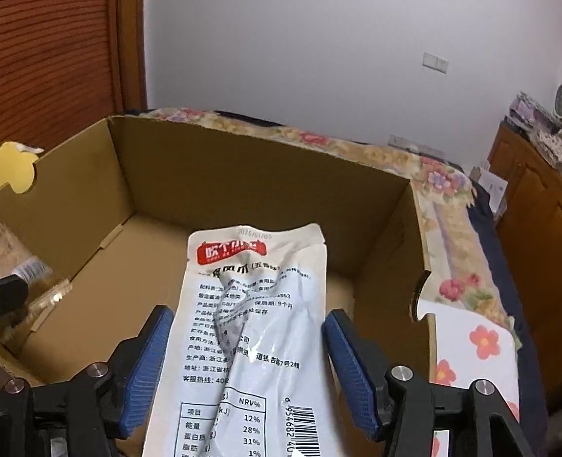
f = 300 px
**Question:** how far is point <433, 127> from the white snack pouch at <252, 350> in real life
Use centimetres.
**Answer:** 208.0 centimeters

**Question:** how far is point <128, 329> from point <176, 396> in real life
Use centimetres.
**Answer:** 17.3 centimeters

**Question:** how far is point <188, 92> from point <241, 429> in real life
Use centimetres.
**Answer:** 224.3 centimeters

